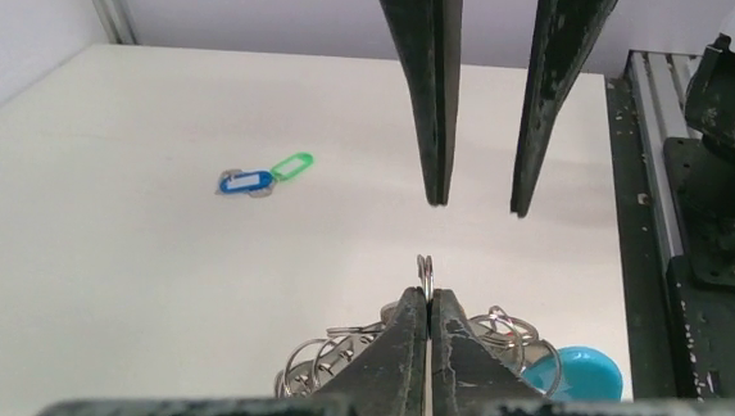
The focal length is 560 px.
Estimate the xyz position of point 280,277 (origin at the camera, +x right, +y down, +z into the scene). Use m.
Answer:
(-0.067, 0.056, 0.446)

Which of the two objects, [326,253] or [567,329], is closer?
[567,329]

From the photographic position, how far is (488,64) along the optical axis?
744mm

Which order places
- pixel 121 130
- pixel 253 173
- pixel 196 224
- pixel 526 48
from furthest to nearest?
pixel 526 48 → pixel 121 130 → pixel 253 173 → pixel 196 224

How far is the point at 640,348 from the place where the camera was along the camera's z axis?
365 mm

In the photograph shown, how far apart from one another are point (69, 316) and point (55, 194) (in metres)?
0.171

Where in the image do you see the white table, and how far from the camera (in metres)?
[82, 260], 0.487 metres

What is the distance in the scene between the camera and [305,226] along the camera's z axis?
49.2 centimetres

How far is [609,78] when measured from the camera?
0.673 metres

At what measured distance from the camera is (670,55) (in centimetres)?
67.1

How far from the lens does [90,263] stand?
482 mm

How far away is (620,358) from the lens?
35.3cm

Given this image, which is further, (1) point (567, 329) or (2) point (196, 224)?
(2) point (196, 224)

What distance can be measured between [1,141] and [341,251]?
1.390 ft

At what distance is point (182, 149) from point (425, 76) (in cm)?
51.0

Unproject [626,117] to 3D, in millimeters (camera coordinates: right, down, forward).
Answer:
(294, -103, 602)

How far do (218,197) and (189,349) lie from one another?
0.574 ft

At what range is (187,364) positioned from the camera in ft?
1.284
